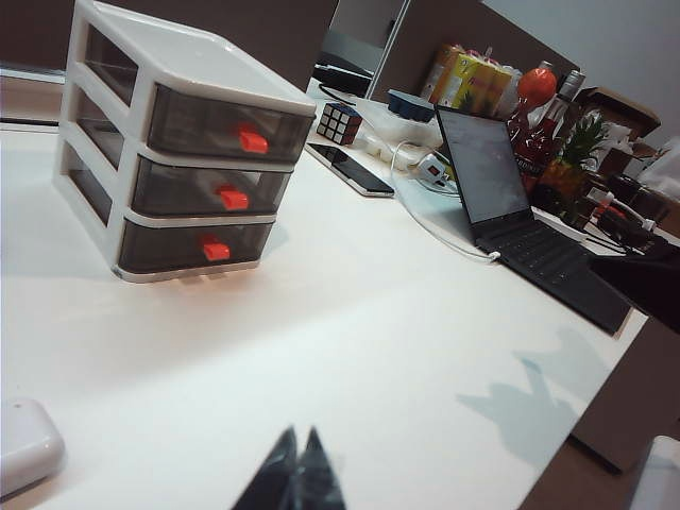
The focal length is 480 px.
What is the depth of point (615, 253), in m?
1.03
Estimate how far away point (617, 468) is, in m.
1.64
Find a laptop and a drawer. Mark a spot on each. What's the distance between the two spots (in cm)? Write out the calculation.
Laptop: at (534, 250), depth ≈ 77.7 cm
Drawer: at (168, 190), depth ≈ 33.8 cm
Difference in the image plane ≈ 42.6 cm
Depth difference = 77.7 - 33.8 = 43.9 cm
Total distance = √(difference in the image plane² + depth difference²) = √(42.6² + 43.9²) = 61.2 cm
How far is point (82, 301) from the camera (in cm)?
32.7
